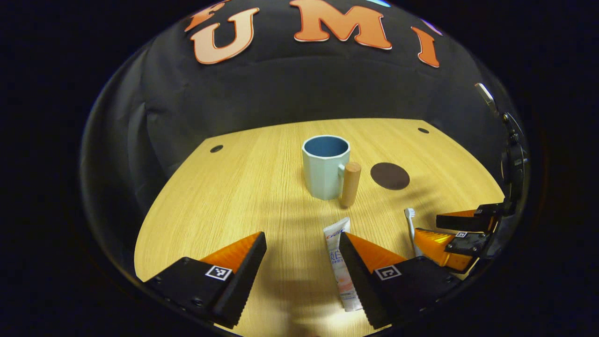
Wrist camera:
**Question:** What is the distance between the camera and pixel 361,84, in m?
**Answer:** 0.474 meters

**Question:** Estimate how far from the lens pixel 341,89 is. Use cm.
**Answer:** 49.9 centimeters

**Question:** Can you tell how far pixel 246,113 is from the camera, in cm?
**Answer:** 58.8 centimeters

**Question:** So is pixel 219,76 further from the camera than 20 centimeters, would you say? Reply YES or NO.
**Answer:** YES

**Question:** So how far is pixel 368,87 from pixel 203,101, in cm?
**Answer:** 73.4 centimeters

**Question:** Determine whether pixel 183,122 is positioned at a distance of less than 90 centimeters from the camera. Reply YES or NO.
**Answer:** YES

